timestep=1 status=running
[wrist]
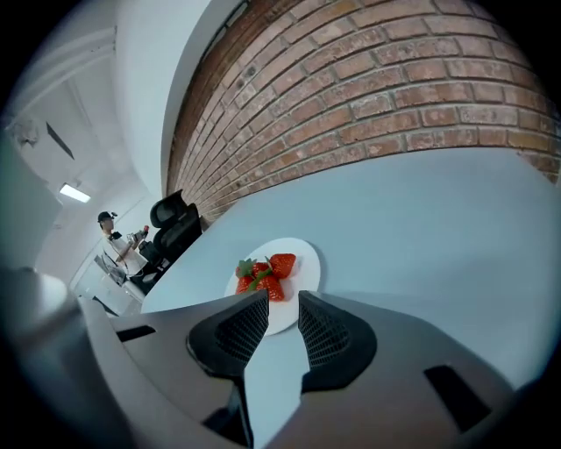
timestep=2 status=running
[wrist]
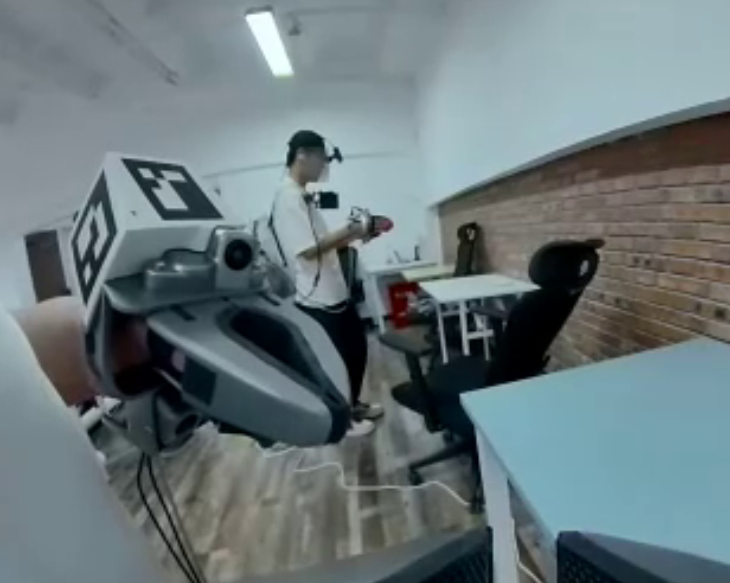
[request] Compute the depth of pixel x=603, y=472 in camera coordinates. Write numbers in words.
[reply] three hundred eighty-five millimetres
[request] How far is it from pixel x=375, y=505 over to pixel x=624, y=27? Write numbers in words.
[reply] two thousand fifty-nine millimetres
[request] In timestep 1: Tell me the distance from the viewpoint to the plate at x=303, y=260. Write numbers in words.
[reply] one hundred sixty-nine millimetres
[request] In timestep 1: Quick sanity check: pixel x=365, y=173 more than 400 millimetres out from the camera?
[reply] no
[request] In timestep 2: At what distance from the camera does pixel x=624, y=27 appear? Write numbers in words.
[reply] eight hundred forty millimetres
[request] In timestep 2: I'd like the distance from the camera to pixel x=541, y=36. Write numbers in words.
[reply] one thousand three hundred sixty-seven millimetres
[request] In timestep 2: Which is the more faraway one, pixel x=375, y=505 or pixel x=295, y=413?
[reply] pixel x=375, y=505
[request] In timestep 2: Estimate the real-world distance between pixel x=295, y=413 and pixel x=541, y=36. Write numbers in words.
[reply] one thousand eight hundred eighty millimetres
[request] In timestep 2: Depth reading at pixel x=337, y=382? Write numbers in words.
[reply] one hundred ninety millimetres
